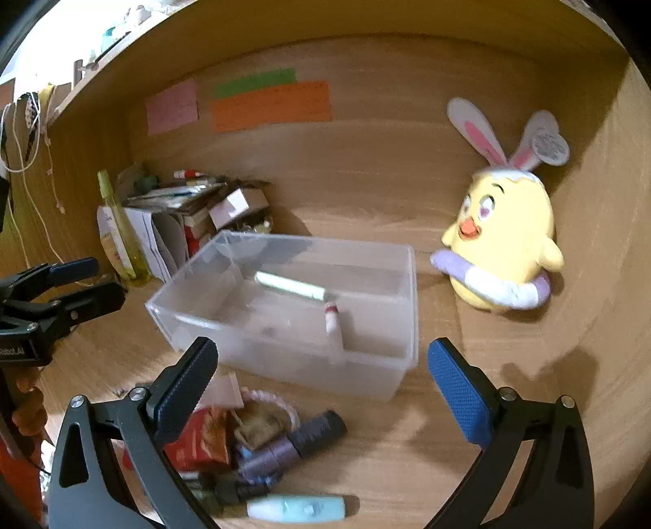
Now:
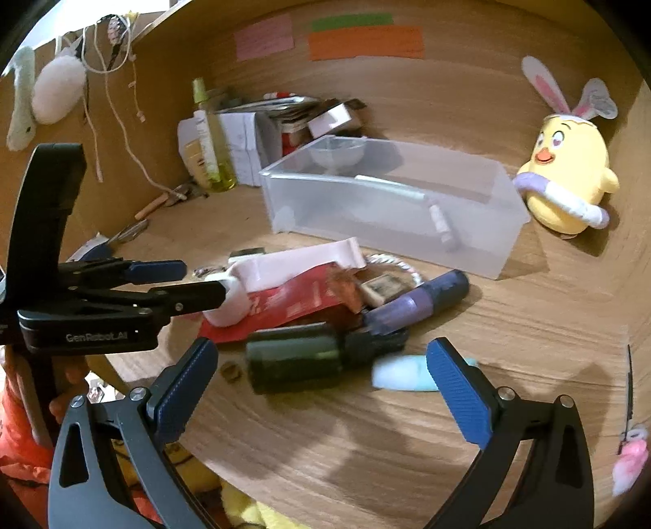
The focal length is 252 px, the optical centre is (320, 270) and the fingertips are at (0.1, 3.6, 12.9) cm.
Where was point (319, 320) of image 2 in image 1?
[195, 469]
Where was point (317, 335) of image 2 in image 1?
[193, 483]
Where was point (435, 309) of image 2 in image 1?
[304, 456]
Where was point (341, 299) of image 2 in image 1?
[212, 452]
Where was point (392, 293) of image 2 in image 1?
[263, 440]
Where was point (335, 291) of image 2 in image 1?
[207, 444]
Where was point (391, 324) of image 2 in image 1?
[257, 473]
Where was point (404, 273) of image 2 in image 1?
[281, 412]
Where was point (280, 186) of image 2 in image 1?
[167, 318]
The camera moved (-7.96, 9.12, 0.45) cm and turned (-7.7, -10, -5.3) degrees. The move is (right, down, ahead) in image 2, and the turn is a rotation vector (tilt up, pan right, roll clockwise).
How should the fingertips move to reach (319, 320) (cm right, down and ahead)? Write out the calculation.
Same point in image 1: (195, 469)
Lens distortion: too large to triangulate
Estimated depth ≈ 16.5 cm
Right of the camera = (x - centre x) × depth / focal length = (319 - 320) × 16.5 / 252 = -0.1 cm
Down from the camera = (y - centre y) × depth / focal length = (320 - 270) × 16.5 / 252 = 3.3 cm
Offset = (right, down, depth) - fingertips = (-0.1, 3.3, 16.5) - (0.1, 3.6, 12.9) = (-0.2, -0.3, 3.6) cm
Would the fingertips close on that exact spot? no
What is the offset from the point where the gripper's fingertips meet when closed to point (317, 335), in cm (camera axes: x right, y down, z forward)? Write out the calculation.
Same point in image 1: (193, 483)
Lens distortion: too large to triangulate
Estimated depth ≈ 13.6 cm
Right of the camera = (x - centre x) × depth / focal length = (317 - 320) × 13.6 / 252 = -0.2 cm
Down from the camera = (y - centre y) × depth / focal length = (335 - 270) × 13.6 / 252 = 3.5 cm
Offset = (right, down, depth) - fingertips = (-0.2, 3.5, 13.6) - (0.1, 3.6, 12.9) = (-0.3, -0.1, 0.7) cm
Would the fingertips close on that exact spot? maybe
